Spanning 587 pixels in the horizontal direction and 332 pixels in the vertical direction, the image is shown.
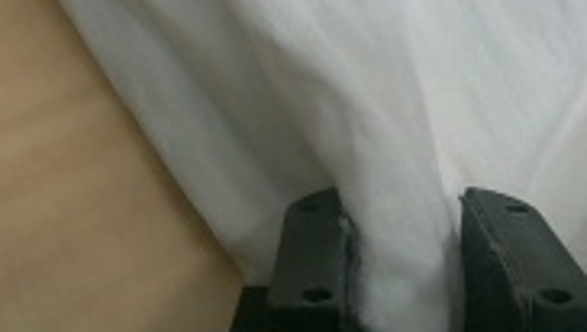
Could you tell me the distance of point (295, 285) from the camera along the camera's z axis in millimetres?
76

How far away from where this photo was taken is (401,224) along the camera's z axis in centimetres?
9.1

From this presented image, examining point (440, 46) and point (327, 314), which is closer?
point (327, 314)

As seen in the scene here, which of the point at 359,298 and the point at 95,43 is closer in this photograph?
the point at 359,298

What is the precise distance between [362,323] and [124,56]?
0.181ft

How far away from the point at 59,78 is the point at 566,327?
0.353 feet

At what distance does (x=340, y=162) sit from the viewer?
0.093m

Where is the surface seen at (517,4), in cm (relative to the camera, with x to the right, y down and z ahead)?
(4.0, -2.8, 12.4)

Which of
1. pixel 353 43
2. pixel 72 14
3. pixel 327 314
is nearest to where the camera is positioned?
pixel 327 314

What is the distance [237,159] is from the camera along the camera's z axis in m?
0.104

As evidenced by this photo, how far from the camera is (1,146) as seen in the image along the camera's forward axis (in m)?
0.132

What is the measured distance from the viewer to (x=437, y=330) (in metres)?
0.089

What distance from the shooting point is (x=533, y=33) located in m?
0.125

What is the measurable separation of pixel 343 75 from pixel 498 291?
0.115ft

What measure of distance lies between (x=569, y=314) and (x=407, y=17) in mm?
57

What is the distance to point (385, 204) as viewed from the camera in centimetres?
9.1

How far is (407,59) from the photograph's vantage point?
0.099m

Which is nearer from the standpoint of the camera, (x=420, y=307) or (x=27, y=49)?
(x=420, y=307)

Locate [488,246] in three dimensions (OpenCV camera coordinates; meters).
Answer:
(0.024, 0.010, 0.082)

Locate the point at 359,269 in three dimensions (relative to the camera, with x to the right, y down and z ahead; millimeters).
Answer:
(9, 14, 90)

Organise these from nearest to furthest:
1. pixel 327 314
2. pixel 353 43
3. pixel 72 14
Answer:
1. pixel 327 314
2. pixel 353 43
3. pixel 72 14

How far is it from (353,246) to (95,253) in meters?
0.054

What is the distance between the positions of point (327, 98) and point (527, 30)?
5.0cm
